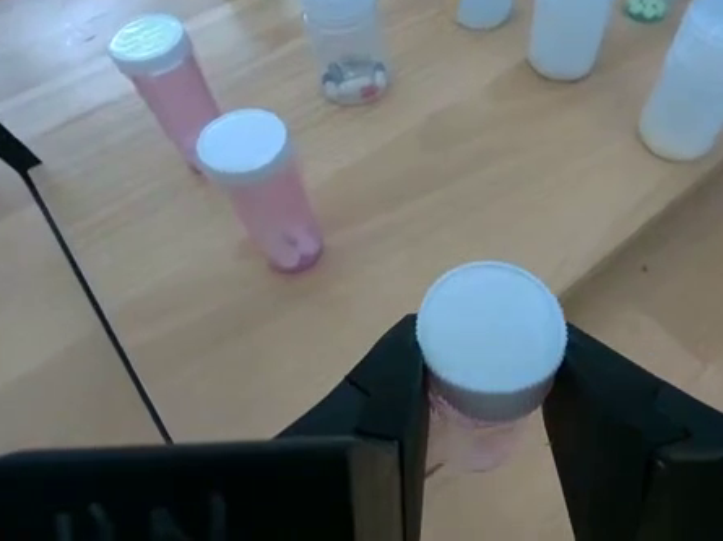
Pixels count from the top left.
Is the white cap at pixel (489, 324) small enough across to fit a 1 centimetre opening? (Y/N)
N
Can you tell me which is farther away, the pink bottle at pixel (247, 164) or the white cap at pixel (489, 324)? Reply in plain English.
Comparing the pink bottle at pixel (247, 164) with the white cap at pixel (489, 324), the object at greater depth is the pink bottle.
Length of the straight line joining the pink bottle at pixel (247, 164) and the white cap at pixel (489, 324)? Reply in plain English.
In the real scene, the pink bottle at pixel (247, 164) and the white cap at pixel (489, 324) are separated by 0.096 metres, point to point.
